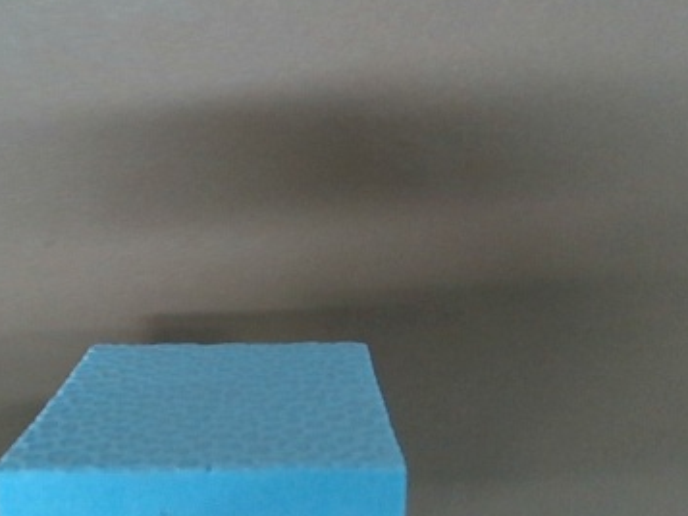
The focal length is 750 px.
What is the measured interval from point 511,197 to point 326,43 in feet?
0.201

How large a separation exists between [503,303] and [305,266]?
5.4 centimetres

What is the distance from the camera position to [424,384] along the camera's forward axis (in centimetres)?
20.8

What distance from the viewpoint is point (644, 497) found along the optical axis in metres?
0.231

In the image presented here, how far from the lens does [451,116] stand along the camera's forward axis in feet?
0.603

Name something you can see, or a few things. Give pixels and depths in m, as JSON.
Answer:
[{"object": "small matte sky-blue foam cube", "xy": [197, 486], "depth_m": 0.103}]

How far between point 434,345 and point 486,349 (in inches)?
0.57

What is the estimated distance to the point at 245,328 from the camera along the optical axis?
195 mm

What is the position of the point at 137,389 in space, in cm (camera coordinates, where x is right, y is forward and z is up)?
(-3.5, 12.6, -2.2)

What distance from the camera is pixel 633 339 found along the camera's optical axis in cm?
21.2

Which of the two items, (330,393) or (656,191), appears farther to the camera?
(656,191)

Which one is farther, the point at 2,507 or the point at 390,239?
the point at 390,239

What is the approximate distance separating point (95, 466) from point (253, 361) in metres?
0.043

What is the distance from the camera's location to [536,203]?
19.5 centimetres

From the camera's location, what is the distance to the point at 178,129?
175mm

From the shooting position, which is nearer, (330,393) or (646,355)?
(330,393)

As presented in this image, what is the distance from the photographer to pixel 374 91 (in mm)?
179

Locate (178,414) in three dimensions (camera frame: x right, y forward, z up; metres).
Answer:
(-0.026, 0.117, -0.025)
